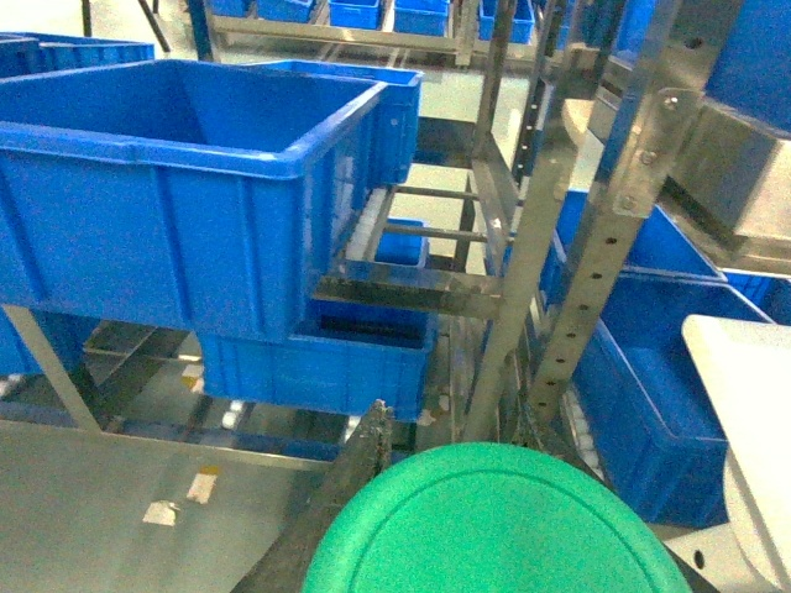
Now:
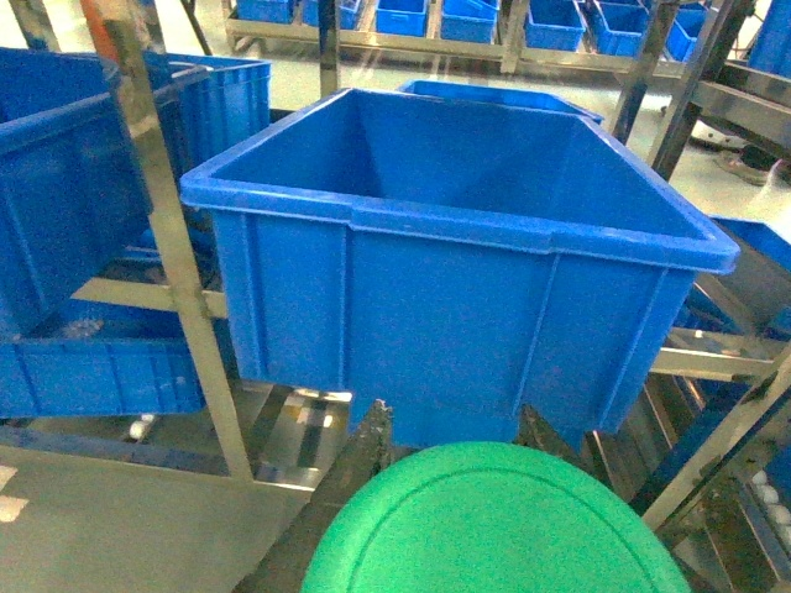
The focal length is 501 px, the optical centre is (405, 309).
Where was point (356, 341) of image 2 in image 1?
[27, 255]
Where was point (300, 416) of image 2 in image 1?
[196, 386]
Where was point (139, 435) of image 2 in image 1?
[2, 393]
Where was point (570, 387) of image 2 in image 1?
[221, 296]
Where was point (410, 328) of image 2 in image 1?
[66, 241]
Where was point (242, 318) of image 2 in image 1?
out of view
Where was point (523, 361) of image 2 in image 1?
[170, 271]
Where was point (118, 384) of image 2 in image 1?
out of view
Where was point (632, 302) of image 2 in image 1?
[231, 209]
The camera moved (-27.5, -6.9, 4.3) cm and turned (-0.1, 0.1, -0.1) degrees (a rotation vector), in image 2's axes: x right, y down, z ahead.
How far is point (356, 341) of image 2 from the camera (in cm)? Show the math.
In image 1: (27, 255)
Lens distortion: small
Corrected for the turn = (27, 255) rotated by (0.1, -0.1, 0.1) degrees = (26, 253)
Disparity in x = 26 - 356 = -330 px
Pixels from centre = 26 - 405 = -379 px
Depth = (focal length * move right - pixels from centre * move ahead) / disparity = (501 * (-27.5) - (-379) * 4.3) / (-330) = (-13777.5 - (-1629.7)) / (-330) = -12147.8 / (-330) = 36.8 cm
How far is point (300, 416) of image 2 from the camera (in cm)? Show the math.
In image 1: (196, 386)
Lens distortion: small
Corrected for the turn = (196, 386) rotated by (0.1, -0.1, 0.1) degrees = (195, 385)
Disparity in x = 195 - 300 = -105 px
Pixels from centre = 195 - 405 = -210 px
Depth = (focal length * move right - pixels from centre * move ahead) / disparity = (501 * (-27.5) - (-210) * 4.3) / (-105) = (-13777.5 - (-903)) / (-105) = -12874.5 / (-105) = 122.6 cm
